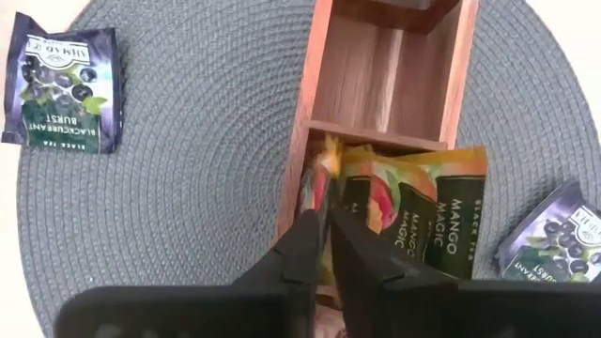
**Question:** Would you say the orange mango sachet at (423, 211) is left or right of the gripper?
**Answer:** right

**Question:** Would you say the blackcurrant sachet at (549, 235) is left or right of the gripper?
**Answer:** right

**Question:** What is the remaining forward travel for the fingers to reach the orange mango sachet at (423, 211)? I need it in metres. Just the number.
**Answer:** 0.023

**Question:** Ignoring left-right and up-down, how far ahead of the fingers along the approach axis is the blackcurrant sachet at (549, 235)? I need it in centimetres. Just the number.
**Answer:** 6.7

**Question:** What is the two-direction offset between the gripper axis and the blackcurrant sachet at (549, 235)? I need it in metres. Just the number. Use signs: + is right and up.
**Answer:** [0.148, -0.048]

